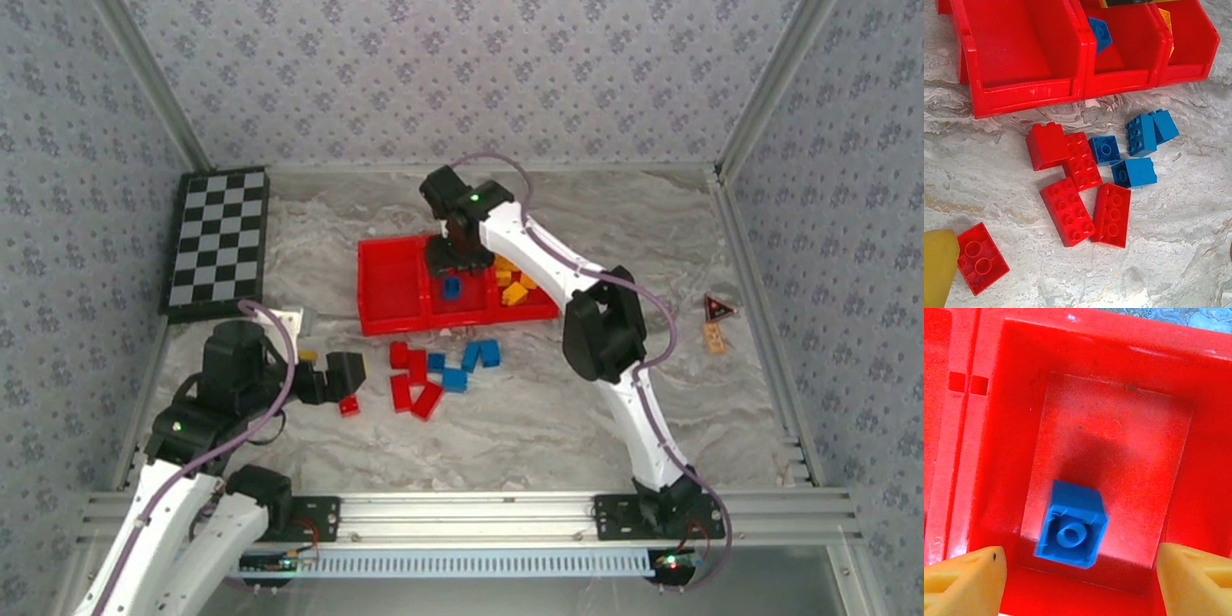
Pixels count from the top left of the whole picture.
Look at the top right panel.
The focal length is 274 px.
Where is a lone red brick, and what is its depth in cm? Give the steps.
Location: (981, 257)
Edges: (963, 233), (993, 283)
Apparent size = √((993 - 963)² + (283 - 233)²) = 58 px
True size ≈ 4.8 cm
Depth = focal length · true size / apparent size = 274 · 4.8 / 58 = 22.7 cm
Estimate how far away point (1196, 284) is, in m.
0.333
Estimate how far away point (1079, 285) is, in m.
0.271
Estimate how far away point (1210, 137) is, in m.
0.441
